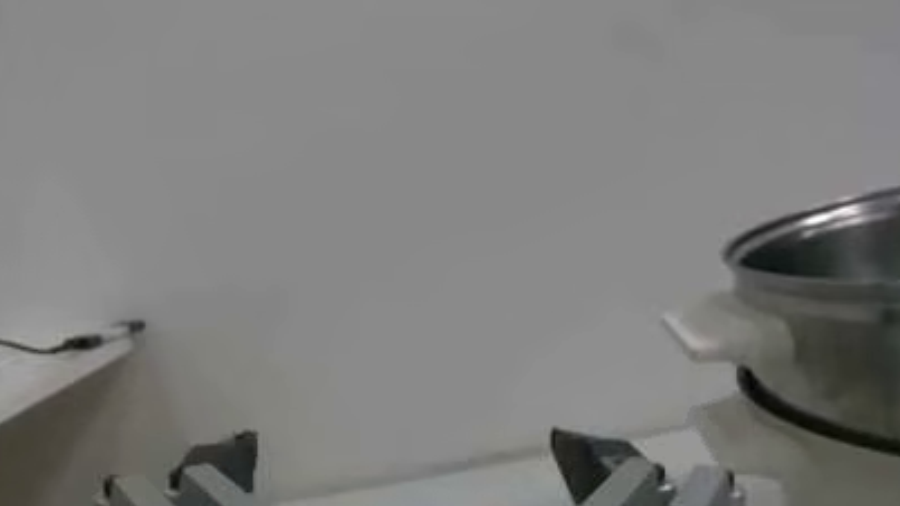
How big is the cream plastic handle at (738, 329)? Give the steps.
Actual size ~ 5.9 cm
Edges: (666, 329), (786, 329)
Size in pixels = 786 - 666 = 120 px
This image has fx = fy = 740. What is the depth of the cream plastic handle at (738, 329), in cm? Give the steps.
Depth = focal length * actual size / size in pixels = 740 * 5.9 / 120 = 36.4 cm
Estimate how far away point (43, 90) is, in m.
0.760
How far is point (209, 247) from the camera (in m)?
0.759
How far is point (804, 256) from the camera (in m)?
0.474
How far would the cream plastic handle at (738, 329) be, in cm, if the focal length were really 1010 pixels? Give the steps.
Depth = focal length * actual size / size in pixels = 1010 * 5.9 / 120 = 49.7 cm
